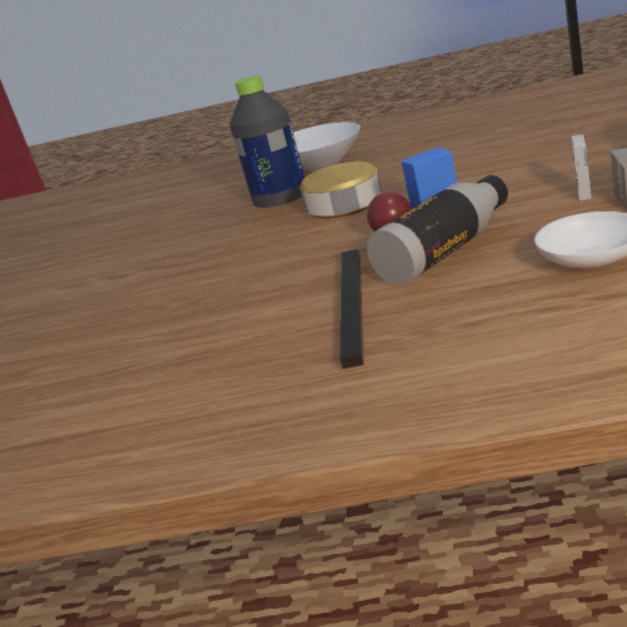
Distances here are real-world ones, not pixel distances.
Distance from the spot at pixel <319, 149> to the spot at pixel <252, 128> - 104 millimetres
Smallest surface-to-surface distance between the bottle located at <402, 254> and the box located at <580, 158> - 64 millimetres
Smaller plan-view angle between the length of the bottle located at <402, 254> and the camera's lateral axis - 44 degrees
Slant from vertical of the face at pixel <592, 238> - 60 degrees
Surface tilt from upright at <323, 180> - 89 degrees
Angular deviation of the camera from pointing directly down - 65 degrees
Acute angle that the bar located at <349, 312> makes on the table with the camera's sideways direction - 88 degrees
